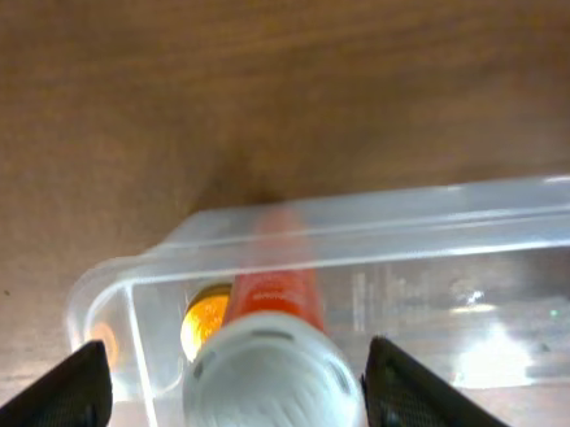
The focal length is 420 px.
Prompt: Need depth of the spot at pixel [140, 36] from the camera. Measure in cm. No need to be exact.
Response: 19 cm or so.

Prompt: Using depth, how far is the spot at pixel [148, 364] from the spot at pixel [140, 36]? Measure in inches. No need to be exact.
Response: My estimate is 7 in.

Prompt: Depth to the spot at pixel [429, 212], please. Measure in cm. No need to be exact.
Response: Maybe 21 cm.

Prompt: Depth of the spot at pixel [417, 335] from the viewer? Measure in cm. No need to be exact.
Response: Somewhere near 23 cm.

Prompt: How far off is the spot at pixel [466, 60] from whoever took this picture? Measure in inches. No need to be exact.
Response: Roughly 8 in from the viewpoint.

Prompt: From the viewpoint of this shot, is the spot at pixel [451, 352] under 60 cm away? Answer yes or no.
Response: Yes

